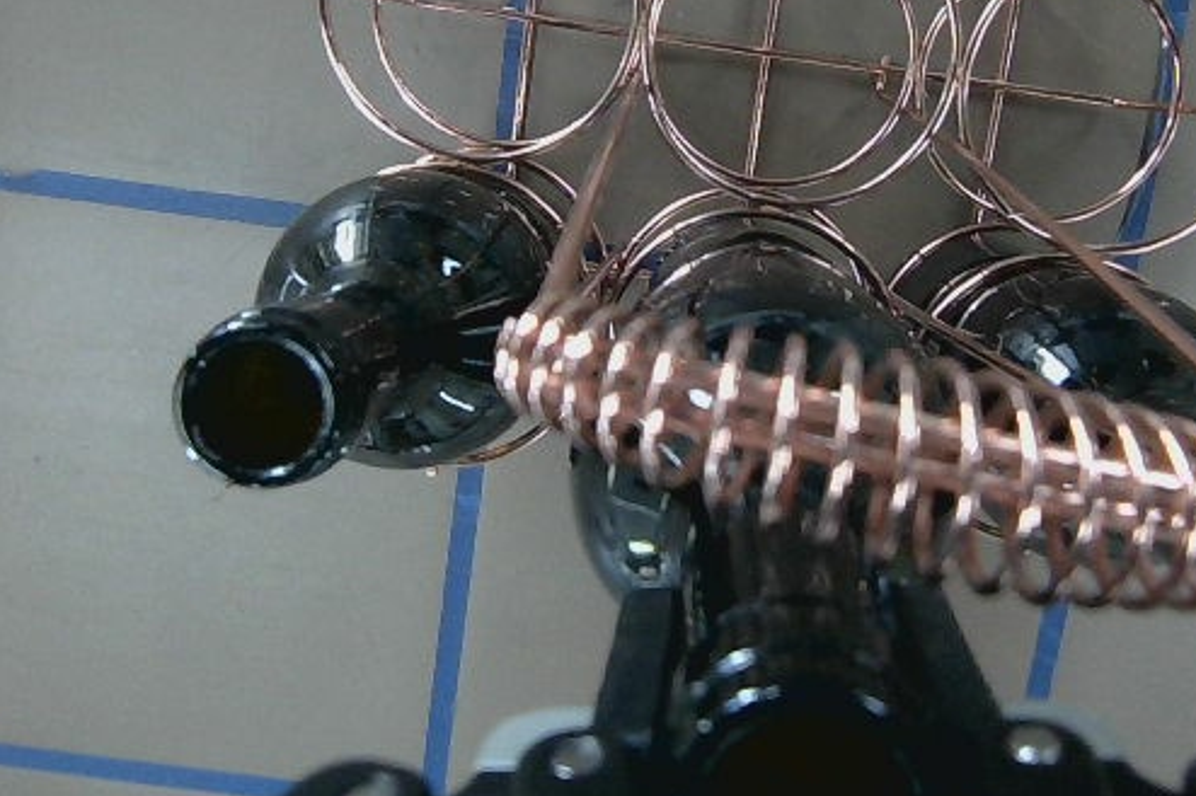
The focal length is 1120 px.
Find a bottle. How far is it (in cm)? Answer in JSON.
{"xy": [359, 356], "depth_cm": 18.1}
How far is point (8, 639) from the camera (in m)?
0.448
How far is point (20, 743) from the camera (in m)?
0.455
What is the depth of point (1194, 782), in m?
0.103
